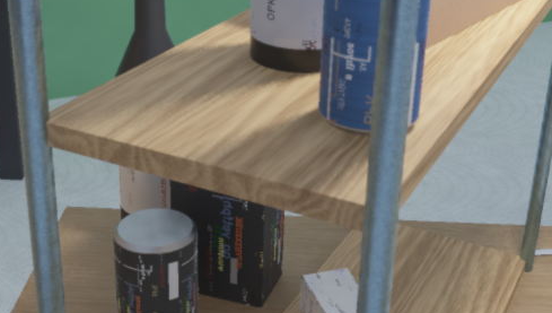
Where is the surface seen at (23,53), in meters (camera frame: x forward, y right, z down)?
(0.424, -0.122, -0.050)

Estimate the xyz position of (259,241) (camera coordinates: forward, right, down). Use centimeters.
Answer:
(83.3, -1.6, 8.0)

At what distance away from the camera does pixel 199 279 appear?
0.876m

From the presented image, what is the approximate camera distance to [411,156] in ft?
1.381

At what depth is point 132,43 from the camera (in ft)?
2.877

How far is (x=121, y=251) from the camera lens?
0.767 m

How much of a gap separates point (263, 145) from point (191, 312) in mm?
412

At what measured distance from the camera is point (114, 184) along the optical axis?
277.6 centimetres

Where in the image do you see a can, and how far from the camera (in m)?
(156,278), 0.767 m

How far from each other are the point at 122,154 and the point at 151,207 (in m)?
0.508

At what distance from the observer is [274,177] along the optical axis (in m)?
0.397

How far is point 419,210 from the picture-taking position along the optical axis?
2.678 meters

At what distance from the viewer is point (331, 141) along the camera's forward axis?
433mm

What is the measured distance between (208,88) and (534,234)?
537mm
